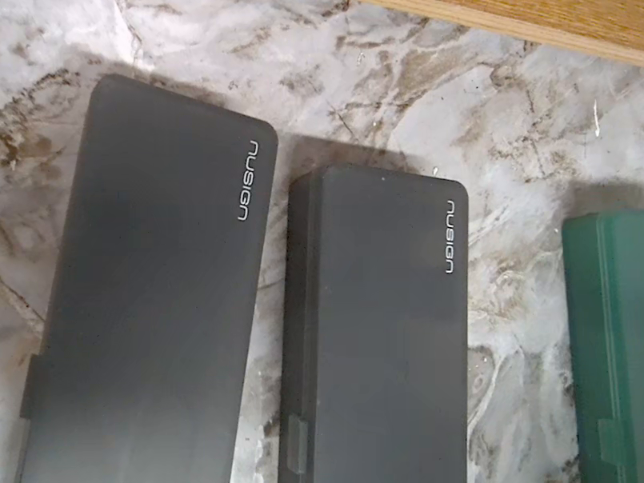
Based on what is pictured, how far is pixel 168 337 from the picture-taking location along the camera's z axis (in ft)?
0.55

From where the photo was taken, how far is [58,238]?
175 millimetres

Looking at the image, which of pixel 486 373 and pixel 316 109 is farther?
pixel 486 373

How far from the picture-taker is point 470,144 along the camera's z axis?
0.932 feet

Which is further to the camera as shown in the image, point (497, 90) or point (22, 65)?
point (497, 90)

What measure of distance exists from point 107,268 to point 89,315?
0.049 feet

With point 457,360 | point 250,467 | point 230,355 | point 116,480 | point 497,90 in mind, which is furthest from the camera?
point 497,90

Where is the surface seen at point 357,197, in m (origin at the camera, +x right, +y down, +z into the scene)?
(0.011, -0.015, 0.214)

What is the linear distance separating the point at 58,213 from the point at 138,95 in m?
0.05

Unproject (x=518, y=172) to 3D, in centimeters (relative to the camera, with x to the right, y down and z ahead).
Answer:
(8.9, -3.1, 29.8)

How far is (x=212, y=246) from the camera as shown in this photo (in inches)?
7.07

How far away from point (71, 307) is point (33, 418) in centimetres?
3.3

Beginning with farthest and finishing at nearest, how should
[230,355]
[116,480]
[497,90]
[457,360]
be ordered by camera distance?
[497,90], [457,360], [230,355], [116,480]

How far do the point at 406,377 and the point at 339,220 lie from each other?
6.1 centimetres

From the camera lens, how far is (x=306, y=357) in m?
0.20

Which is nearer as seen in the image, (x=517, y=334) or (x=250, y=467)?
(x=250, y=467)

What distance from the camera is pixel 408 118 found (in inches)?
10.43

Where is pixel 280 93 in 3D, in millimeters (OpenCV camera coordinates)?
(-19, -58, 230)

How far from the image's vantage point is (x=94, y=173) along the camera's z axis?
0.521ft

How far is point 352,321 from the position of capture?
0.682 ft

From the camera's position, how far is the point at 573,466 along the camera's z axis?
300mm

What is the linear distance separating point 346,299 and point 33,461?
0.12 m

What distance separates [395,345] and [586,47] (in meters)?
0.18
